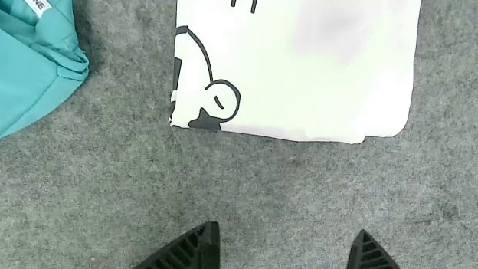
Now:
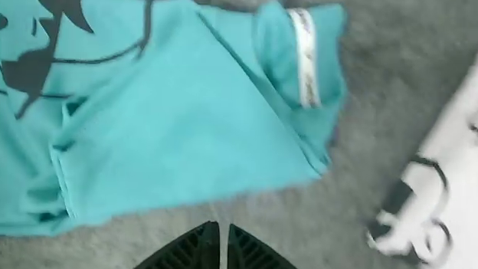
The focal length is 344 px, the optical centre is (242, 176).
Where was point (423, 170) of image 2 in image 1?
[182, 39]
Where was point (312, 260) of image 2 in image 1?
[141, 163]
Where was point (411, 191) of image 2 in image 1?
[181, 61]
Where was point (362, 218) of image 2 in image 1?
[162, 105]
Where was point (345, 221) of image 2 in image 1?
[150, 116]
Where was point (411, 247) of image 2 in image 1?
[203, 111]
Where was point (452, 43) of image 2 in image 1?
out of view
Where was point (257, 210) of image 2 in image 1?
[67, 135]
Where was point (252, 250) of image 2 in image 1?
on the gripper
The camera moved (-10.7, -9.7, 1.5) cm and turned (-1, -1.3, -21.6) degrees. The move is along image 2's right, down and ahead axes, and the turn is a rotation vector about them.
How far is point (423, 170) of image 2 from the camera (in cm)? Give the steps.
In image 1: (182, 39)
Lens distortion: small
Corrected for the turn = (182, 39) rotated by (1, 1.3, 21.6) degrees = (245, 21)
Shift in x = 245 - 423 = -178 px
Pixels from centre = 245 - 242 = 3 px
Depth = (focal length * move right - pixels from centre * move ahead) / shift = (344 * (-10.7) - 3 * 1.5) / (-178) = (-3680.8 - 4.5) / (-178) = -3685.3 / (-178) = 20.7 cm
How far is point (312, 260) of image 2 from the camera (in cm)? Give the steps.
In image 1: (141, 163)
Lens distortion: small
Corrected for the turn = (141, 163) rotated by (1, 1.3, 21.6) degrees = (162, 123)
Shift in x = 162 - 312 = -150 px
Pixels from centre = 162 - 242 = -80 px
Depth = (focal length * move right - pixels from centre * move ahead) / shift = (344 * (-10.7) - (-80) * 1.5) / (-150) = (-3680.8 - (-120)) / (-150) = -3560.8 / (-150) = 23.7 cm
